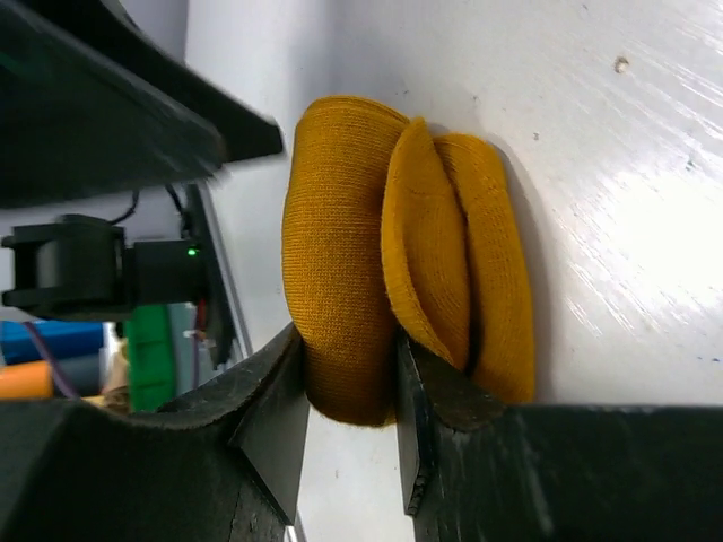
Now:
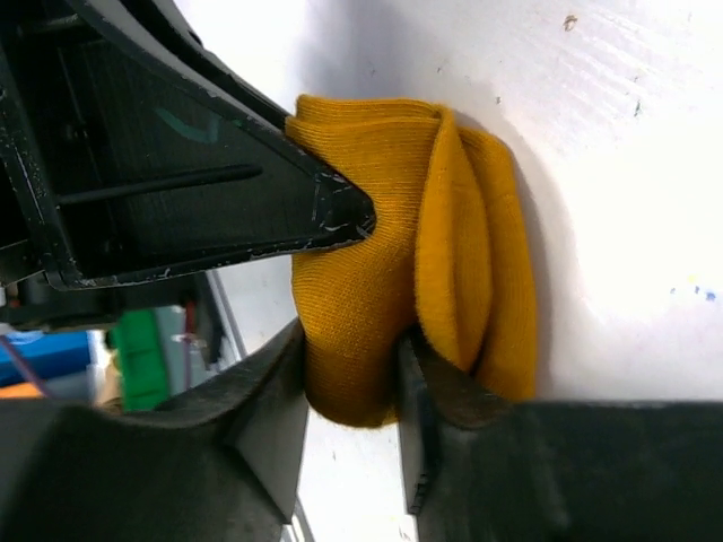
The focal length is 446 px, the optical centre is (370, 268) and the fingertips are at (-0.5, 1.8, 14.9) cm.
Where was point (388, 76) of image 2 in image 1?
[420, 98]
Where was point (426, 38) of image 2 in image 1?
[463, 64]
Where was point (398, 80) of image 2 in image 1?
[431, 104]
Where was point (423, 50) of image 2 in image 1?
[459, 76]
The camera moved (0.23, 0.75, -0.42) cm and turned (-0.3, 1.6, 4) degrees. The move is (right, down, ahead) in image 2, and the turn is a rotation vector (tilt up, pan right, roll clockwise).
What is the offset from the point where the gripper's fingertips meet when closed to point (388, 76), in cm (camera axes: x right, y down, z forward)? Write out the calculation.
Match in image 1: (420, 98)
Lens distortion: small
Without the rotation = (420, 98) rotated by (0.3, -1.6, -4) degrees = (395, 93)
Shift in y = 93 − 76 = 17 px
Pixels from centre = 93 − 268 = -175 px
Depth = (focal length × move down − pixels from centre × move ahead) / shift = (446 × 0.75 − (-175) × (-0.42)) / 17 = (334.5 − 73.5) / 17 = 261 / 17 = 15.4 cm
Right of the camera = (x − centre x) × depth / focal length = (388 − 370) × 15.4 / 446 = 0.6 cm
Down from the camera = (y − centre y) × depth / focal length = (76 − 268) × 15.4 / 446 = -6.6 cm
From the fingertips = (right, down, depth) − fingertips = (0.6, -6.6, 15.4) − (-0.5, 1.8, 14.9) = (1.1, -8.4, 0.5) cm
Would closing now pinch that exact spot? no
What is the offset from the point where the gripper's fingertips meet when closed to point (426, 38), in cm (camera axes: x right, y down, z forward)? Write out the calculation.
Match in image 1: (463, 64)
Lens distortion: small
Without the rotation = (463, 64) rotated by (0.3, -1.6, -4) degrees = (436, 57)
Shift in y = 57 − 38 = 19 px
Pixels from centre = 57 − 268 = -211 px
Depth = (focal length × move down − pixels from centre × move ahead) / shift = (446 × 0.75 − (-211) × (-0.42)) / 19 = (334.5 − 88.62) / 19 = 245.88 / 19 = 12.9 cm
Right of the camera = (x − centre x) × depth / focal length = (426 − 370) × 12.9 / 446 = 1.6 cm
Down from the camera = (y − centre y) × depth / focal length = (38 − 268) × 12.9 / 446 = -6.7 cm
From the fingertips = (right, down, depth) − fingertips = (1.6, -6.7, 12.9) − (-0.5, 1.8, 14.9) = (2.1, -8.5, -2.0) cm
Would closing now pinch that exact spot? no
